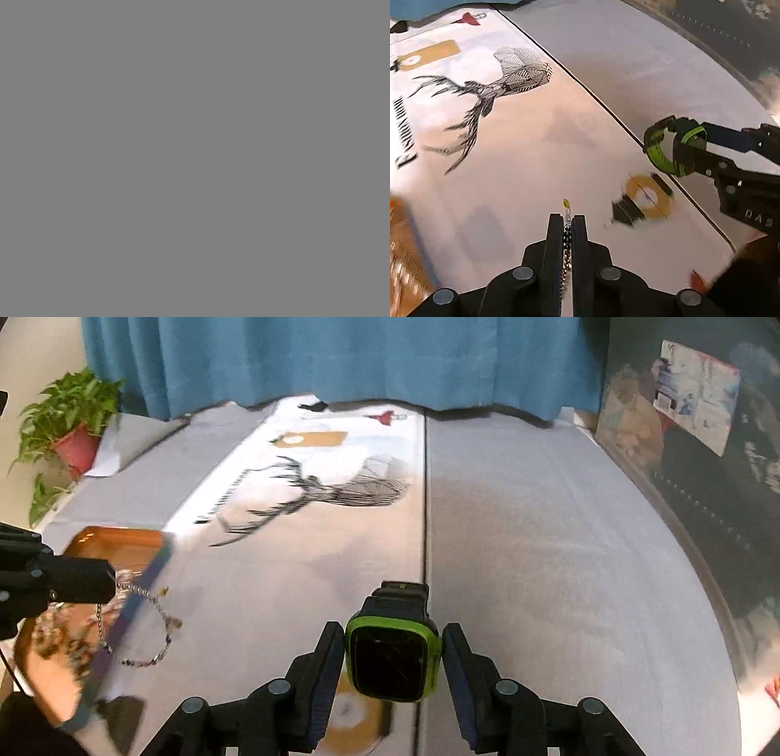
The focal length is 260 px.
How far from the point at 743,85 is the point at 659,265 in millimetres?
440

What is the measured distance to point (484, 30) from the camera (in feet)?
1.383

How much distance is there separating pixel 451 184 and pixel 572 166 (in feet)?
0.426

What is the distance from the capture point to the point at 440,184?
234mm

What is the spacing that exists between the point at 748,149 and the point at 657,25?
47.5cm

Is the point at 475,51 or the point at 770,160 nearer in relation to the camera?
the point at 770,160

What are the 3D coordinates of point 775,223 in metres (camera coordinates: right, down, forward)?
(0.118, 0.040, 0.124)

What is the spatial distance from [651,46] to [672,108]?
0.187 metres

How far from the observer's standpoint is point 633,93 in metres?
0.377

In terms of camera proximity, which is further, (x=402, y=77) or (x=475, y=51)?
(x=475, y=51)

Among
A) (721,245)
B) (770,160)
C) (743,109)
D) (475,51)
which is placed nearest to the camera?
(770,160)

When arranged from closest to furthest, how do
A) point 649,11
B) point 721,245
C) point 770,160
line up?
point 770,160 < point 721,245 < point 649,11

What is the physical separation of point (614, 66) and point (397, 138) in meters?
0.344

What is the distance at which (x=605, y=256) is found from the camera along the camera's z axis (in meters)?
0.087

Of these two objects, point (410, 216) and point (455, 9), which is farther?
point (455, 9)

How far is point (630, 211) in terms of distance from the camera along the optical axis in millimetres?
261

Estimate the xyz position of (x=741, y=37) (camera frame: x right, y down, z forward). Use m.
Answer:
(0.326, -0.244, 0.419)

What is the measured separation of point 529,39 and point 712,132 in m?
0.348

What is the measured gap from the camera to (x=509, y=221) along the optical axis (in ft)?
0.754

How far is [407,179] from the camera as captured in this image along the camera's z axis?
22.8 cm

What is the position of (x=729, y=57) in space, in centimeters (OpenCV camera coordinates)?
(31.7, -21.6, 46.9)

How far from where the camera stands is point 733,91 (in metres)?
0.445

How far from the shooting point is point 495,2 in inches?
17.77
